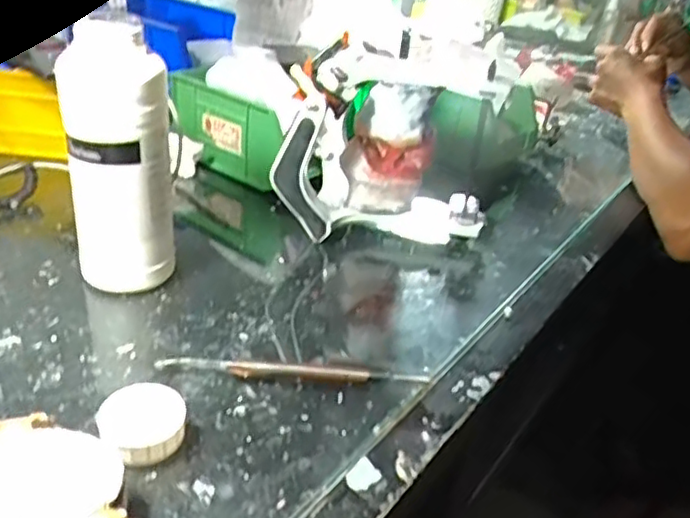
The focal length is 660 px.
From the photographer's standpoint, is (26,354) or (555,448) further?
(555,448)

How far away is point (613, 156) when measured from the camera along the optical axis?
35.20 inches

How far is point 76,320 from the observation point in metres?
0.46

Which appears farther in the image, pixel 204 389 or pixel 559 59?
pixel 559 59

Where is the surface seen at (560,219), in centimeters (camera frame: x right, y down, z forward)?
(22.4, -4.1, 68.8)

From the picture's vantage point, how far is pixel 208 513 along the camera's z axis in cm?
33.3

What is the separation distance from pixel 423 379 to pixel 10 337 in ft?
0.90

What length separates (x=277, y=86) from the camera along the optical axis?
2.132 ft

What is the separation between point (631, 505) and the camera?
4.017 ft

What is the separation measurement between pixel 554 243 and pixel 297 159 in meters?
0.27

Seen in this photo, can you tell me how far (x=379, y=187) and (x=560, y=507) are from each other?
1002mm

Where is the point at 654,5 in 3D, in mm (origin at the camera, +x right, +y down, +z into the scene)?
(974, -798, 2083)

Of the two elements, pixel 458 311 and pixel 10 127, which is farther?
pixel 10 127

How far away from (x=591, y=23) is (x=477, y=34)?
568mm

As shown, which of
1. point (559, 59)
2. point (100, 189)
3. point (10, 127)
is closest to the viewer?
point (100, 189)

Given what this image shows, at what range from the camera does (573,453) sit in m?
1.23

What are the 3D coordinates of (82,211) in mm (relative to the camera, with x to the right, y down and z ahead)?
(-186, -34, 469)

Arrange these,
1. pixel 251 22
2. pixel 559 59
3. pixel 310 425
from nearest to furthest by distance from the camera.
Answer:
1. pixel 310 425
2. pixel 251 22
3. pixel 559 59

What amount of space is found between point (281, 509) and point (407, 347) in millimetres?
166

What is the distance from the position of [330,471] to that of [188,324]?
161 millimetres

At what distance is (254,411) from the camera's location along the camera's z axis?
0.40 metres

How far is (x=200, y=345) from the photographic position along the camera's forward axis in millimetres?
448

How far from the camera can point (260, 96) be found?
2.143ft
